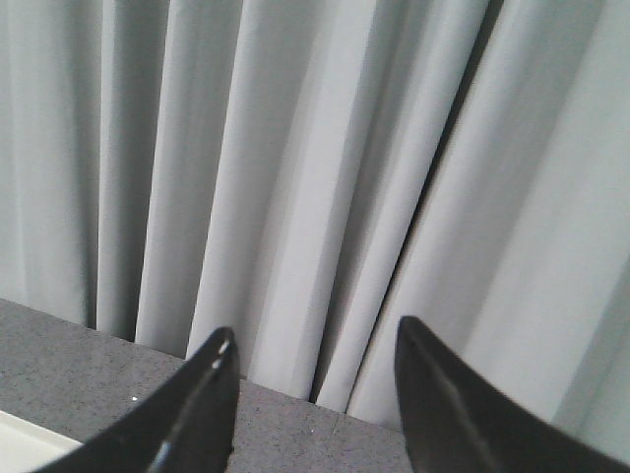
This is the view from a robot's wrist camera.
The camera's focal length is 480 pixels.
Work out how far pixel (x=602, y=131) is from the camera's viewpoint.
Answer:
528 mm
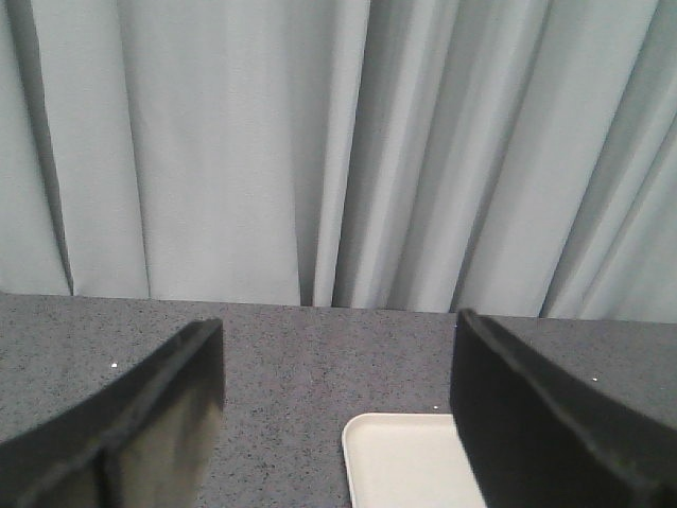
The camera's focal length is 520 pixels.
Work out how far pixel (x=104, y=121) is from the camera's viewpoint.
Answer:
534 mm
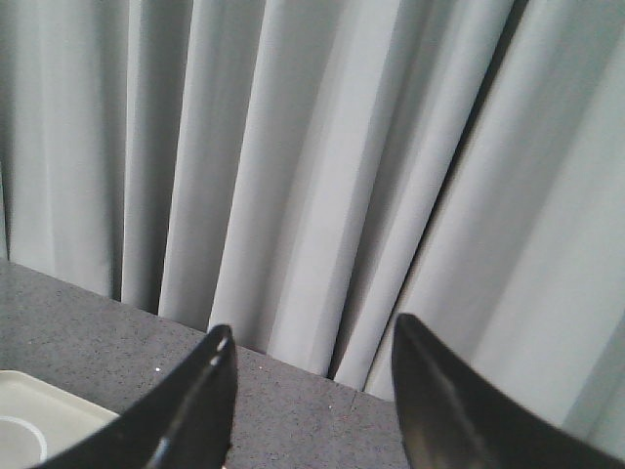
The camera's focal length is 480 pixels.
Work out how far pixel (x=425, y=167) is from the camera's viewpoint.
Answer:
555 mm
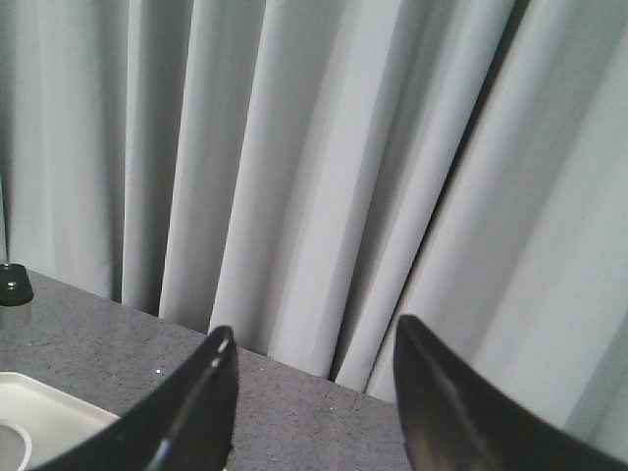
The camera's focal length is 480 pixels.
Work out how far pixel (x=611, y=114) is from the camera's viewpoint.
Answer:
523 mm
